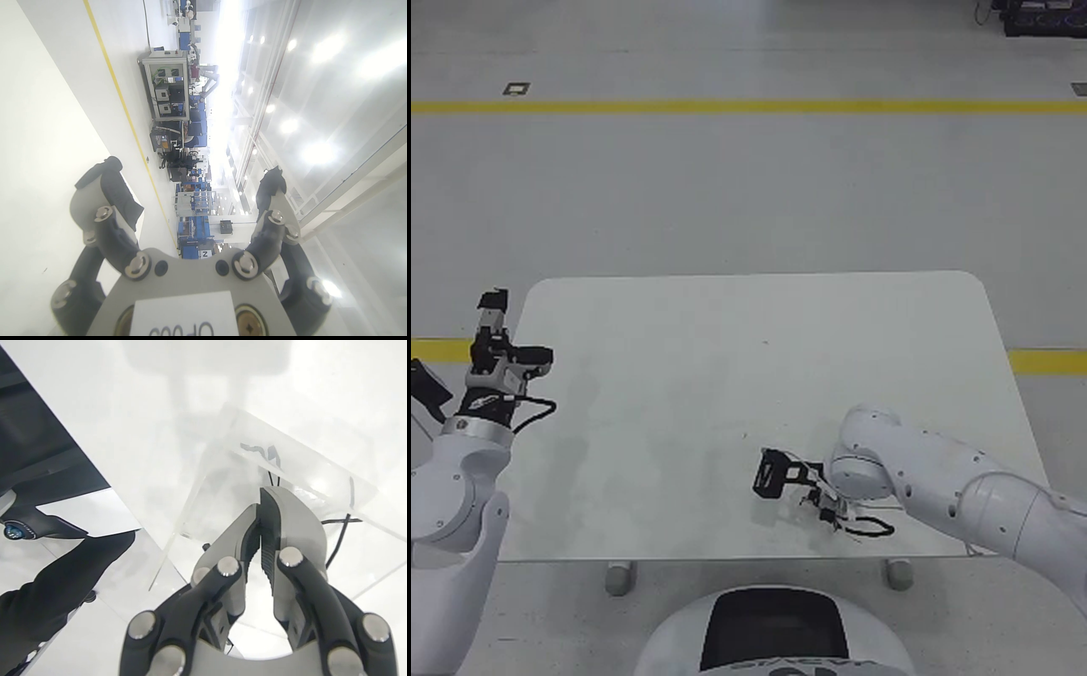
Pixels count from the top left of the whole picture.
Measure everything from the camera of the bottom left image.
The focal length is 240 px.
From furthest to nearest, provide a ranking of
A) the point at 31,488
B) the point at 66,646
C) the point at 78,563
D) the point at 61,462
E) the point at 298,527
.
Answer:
the point at 66,646 > the point at 78,563 > the point at 31,488 > the point at 61,462 > the point at 298,527

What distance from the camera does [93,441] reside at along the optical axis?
135 mm

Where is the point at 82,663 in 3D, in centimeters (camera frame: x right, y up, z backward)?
(-82.7, -113.8, -203.7)

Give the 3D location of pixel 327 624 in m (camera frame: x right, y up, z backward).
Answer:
(0.035, -0.033, -0.060)

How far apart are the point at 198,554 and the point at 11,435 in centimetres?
48.7

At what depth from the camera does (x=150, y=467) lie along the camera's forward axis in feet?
0.45

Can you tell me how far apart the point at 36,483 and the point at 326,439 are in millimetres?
642

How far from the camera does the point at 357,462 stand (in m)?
0.10

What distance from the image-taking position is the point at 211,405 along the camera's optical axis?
0.11 meters

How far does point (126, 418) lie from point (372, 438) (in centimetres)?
11.9

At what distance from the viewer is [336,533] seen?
0.421 feet

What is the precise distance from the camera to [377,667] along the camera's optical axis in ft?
0.17

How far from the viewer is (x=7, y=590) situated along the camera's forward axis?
5.276 ft

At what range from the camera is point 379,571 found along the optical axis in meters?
0.14

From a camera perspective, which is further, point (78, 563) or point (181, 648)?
point (78, 563)

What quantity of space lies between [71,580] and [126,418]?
734mm

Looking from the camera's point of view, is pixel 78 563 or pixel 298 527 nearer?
pixel 298 527
